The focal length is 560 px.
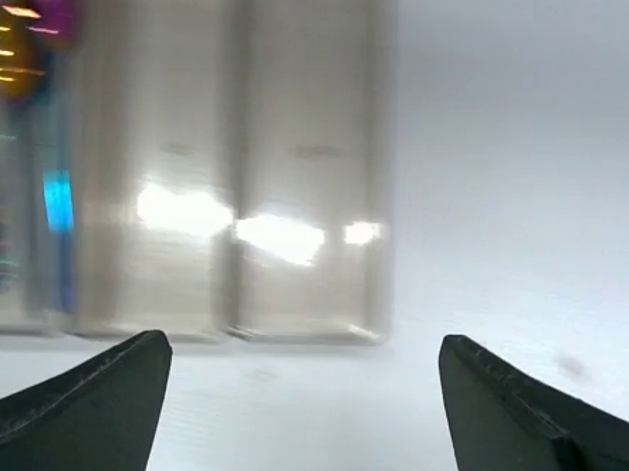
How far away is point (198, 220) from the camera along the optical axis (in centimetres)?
34.2

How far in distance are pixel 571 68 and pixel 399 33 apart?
0.117m

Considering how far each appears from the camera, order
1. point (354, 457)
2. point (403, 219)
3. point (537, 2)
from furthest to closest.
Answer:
1. point (537, 2)
2. point (403, 219)
3. point (354, 457)

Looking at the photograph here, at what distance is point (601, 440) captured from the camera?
73 mm

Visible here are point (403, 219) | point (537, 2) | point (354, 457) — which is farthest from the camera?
point (537, 2)

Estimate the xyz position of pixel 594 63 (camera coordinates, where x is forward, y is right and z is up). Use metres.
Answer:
(0.374, 0.186, 0.115)

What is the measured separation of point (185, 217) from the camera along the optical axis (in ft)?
1.123

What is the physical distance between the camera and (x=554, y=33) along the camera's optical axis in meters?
0.376

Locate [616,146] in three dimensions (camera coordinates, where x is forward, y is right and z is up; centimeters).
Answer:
(36.5, 19.9, 5.8)

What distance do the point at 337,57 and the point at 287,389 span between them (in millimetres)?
211

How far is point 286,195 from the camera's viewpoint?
347 millimetres

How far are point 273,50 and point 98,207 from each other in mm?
147

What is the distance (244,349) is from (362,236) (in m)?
0.101

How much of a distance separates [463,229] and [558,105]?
10.6 cm

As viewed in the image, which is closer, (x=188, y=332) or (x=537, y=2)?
(x=188, y=332)

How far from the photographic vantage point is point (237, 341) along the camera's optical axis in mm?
333

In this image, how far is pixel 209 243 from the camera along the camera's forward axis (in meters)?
0.341

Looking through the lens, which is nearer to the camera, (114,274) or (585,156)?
(114,274)

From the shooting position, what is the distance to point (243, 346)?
33.3 centimetres

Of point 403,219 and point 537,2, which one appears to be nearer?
point 403,219

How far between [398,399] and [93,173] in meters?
0.232

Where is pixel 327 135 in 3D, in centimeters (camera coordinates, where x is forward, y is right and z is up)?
(35.5, 0.8, 6.2)

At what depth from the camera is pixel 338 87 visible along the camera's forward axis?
0.360 meters
